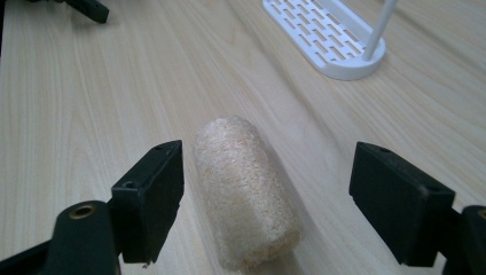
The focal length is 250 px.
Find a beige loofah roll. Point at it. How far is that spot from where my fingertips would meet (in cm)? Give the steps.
Where the fingertips would meet: at (262, 151), depth ≈ 11.2 cm
Beige loofah roll: at (256, 225), depth ≈ 12.0 cm
Ahead = object depth - fingertip depth = 12.0 - 11.2 = 0.8 cm
Right of the fingertips ≈ -0.2 cm
Down from the fingertips ≈ 3.6 cm
Total distance = √(ahead² + right² + down²) = √(0.8² + (-0.2)² + 3.6²) = 3.7 cm
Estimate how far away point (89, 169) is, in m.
0.199
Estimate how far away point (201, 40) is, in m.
0.271
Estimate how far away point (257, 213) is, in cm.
12.3
